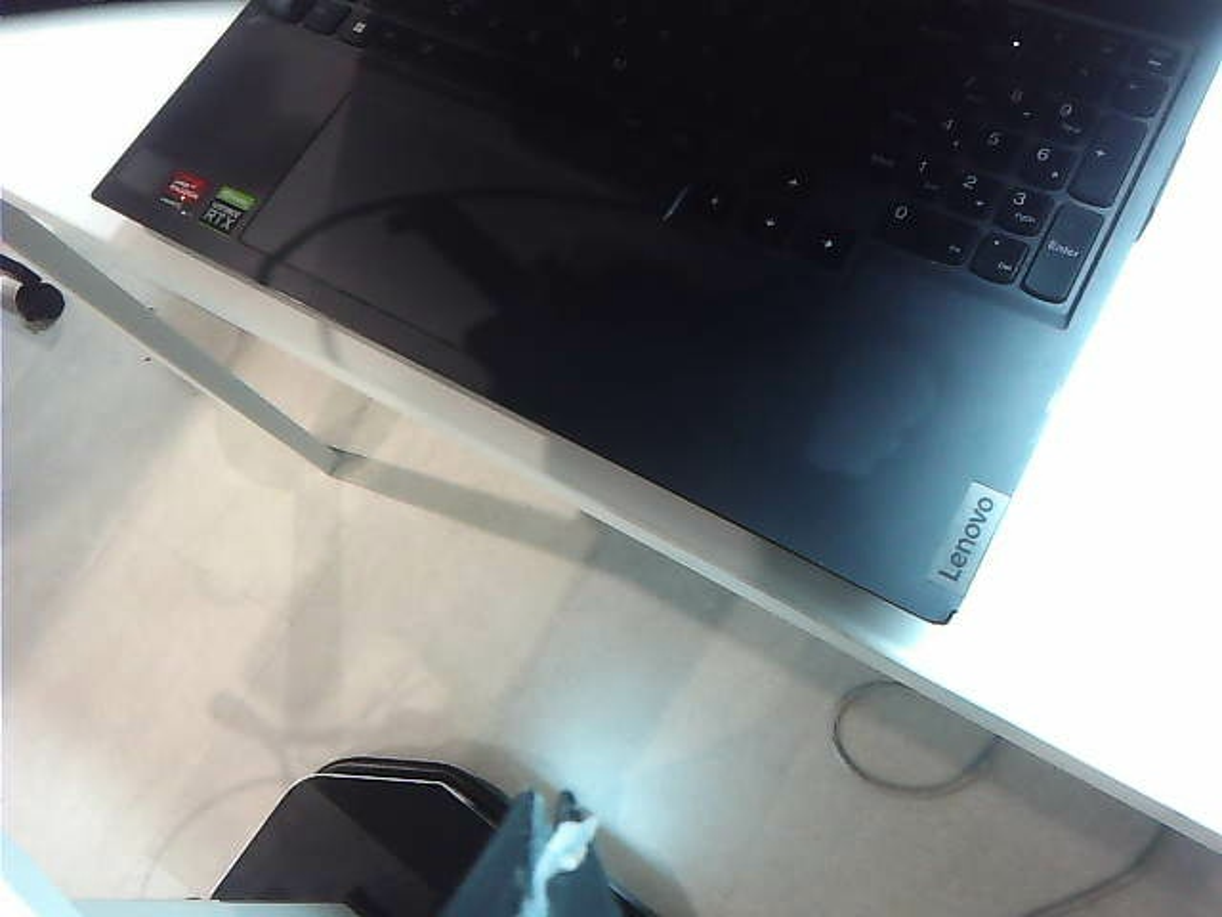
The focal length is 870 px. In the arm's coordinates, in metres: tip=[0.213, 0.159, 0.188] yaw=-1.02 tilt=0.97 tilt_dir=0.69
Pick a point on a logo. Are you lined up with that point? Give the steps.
Logo: at (957, 562)
Going straight down, the gripper lands at: (784, 829)
Error right in the image ≈ 0.072 m
Error up in the image ≈ 0.066 m
Image right, in the arm's axes = (cos(yaw), sin(yaw)) = (cos(-1.02), sin(-1.02)) = (0.523, -0.852)
Image up, in the arm's axes = (-sin(yaw), cos(yaw)) = (0.852, 0.523)
Move = error right × image right + error up × image up = 0.072 × (0.523, -0.852) + 0.066 × (0.852, 0.523) = (0.094, -0.027) m
New position = tip + move = (0.213, 0.159) + (0.094, -0.027) = (0.307, 0.132) m
Distance to move = √(0.094² + (-0.027)²) = 0.098 m
Lined up (within 0.02 m)? 0.098 ≥ 0.02, so no
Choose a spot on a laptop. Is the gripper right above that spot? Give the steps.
Laptop: at (787, 253)
Going straight down, the gripper lands at: (784, 829)
Error right in the image ≈ 0.033 m
Error up in the image ≈ 0.170 m
Image right, in the arm's axes = (cos(yaw), sin(yaw)) = (cos(-1.02), sin(-1.02)) = (0.523, -0.852)
Image up, in the arm's axes = (-sin(yaw), cos(yaw)) = (0.852, 0.523)
Move = error right × image right + error up × image up = 0.033 × (0.523, -0.852) + 0.170 × (0.852, 0.523) = (0.162, 0.061) m
New position = tip + move = (0.213, 0.159) + (0.162, 0.061) = (0.375, 0.220) m
Distance to move = √(0.162² + 0.061²) = 0.173 m
Lined up (within 0.02 m)? 0.173 ≥ 0.02, so no
